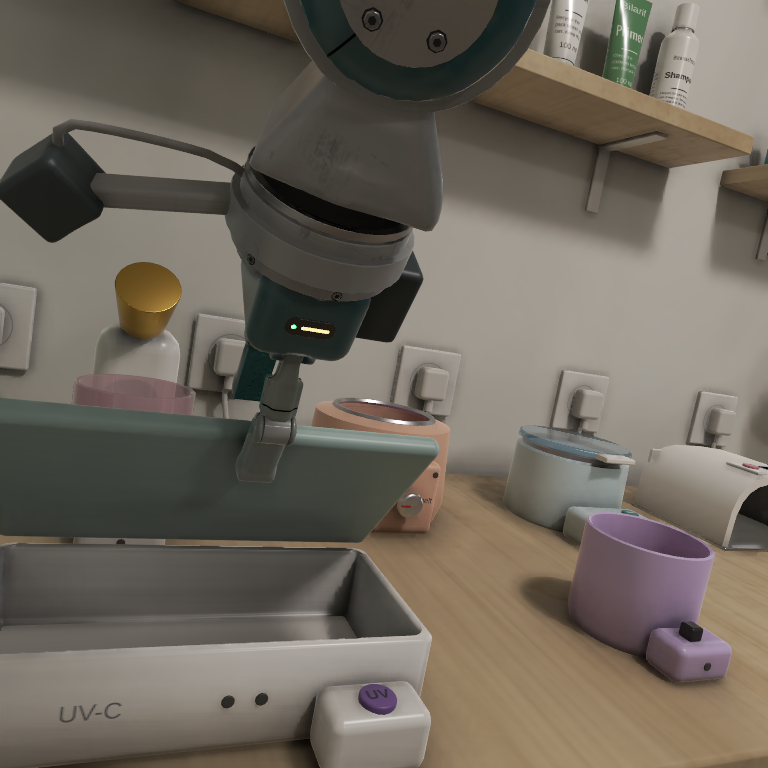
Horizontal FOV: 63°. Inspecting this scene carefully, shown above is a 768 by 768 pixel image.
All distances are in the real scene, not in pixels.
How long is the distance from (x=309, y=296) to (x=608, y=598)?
34.1 cm

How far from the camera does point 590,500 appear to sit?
2.224ft

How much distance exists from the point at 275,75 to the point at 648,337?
0.632 metres

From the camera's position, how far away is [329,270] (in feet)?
0.687

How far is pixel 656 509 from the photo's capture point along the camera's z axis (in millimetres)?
820

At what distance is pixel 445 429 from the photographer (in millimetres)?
633

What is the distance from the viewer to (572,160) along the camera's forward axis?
839 mm

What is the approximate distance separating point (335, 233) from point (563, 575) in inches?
17.96

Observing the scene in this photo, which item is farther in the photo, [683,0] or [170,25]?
[683,0]

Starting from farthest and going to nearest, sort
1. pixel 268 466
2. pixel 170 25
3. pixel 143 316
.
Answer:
pixel 170 25 → pixel 143 316 → pixel 268 466

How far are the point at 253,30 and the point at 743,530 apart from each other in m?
0.839

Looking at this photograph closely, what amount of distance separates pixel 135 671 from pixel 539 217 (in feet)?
2.413

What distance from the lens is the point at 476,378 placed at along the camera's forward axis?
2.774ft

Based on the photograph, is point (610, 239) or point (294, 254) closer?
point (294, 254)

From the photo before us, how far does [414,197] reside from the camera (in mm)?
198

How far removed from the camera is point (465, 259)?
80.7 cm

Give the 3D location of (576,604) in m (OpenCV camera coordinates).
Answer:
(0.143, 0.164, 0.470)

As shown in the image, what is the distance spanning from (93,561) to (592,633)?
1.108ft

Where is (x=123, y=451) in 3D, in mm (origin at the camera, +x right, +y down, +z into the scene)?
(-117, 30, 284)

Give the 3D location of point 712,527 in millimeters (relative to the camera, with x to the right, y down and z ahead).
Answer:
(386, 169, 743)

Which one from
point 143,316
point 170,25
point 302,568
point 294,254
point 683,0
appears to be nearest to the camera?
point 294,254

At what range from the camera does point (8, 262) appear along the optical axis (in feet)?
2.045

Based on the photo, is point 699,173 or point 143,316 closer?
point 143,316
